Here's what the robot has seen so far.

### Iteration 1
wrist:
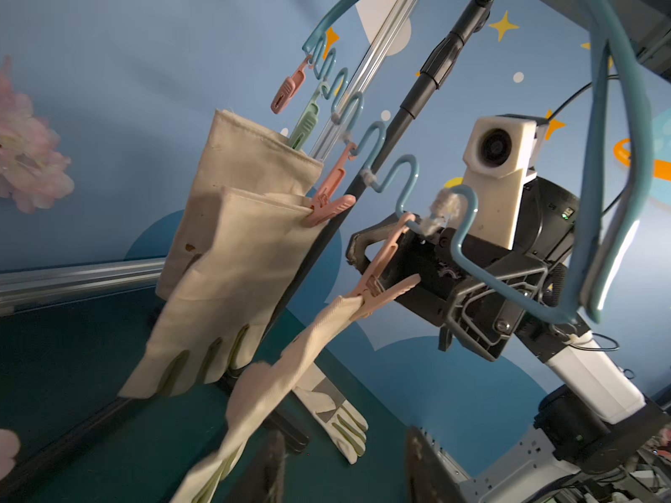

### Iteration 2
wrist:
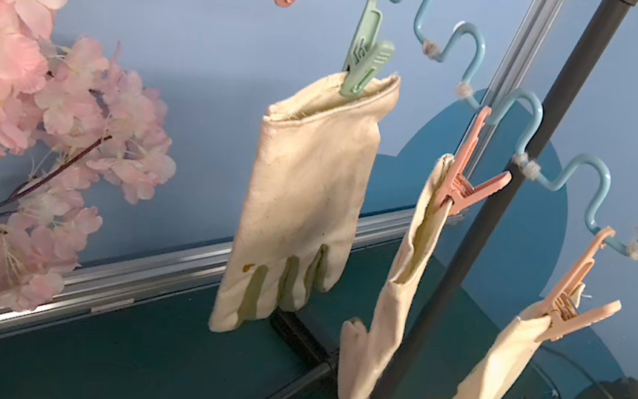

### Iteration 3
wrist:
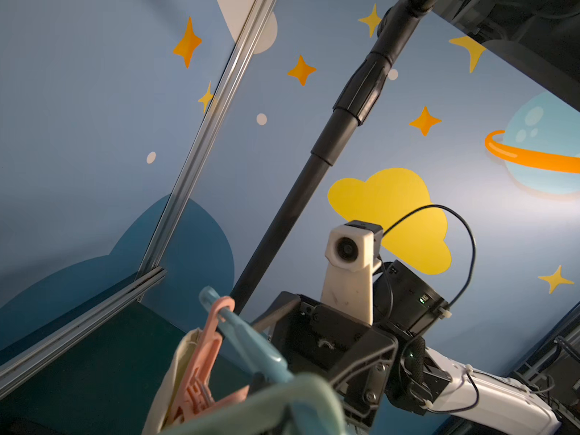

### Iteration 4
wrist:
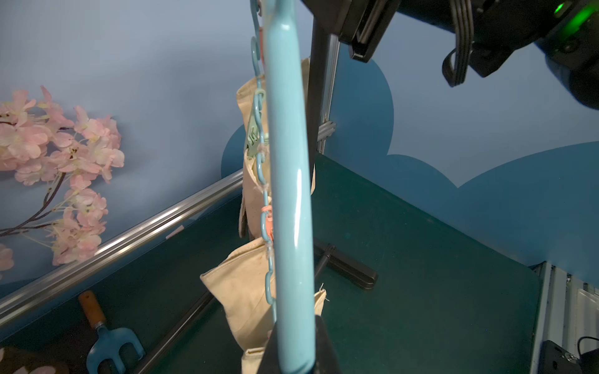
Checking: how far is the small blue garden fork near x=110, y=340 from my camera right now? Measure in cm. around 35.5 centimeters
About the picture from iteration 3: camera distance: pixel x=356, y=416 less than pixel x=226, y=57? yes
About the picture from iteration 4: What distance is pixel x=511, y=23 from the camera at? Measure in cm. around 11.1 centimeters
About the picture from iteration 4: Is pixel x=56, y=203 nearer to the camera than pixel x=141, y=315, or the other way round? pixel x=56, y=203
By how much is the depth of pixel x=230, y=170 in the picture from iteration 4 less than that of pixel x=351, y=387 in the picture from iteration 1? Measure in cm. 16.6 centimeters
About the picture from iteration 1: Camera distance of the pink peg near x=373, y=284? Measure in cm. around 19.0 centimeters
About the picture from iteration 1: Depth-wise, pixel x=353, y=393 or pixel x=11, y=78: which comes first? pixel x=11, y=78
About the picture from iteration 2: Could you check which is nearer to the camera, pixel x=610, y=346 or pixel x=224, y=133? pixel x=224, y=133
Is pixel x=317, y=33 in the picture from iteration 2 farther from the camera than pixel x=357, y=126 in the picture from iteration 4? no
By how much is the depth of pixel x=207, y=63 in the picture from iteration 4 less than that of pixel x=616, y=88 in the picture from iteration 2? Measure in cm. 28.6 centimeters
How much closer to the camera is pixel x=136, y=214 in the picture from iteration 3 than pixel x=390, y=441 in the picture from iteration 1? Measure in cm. 18.3 centimeters
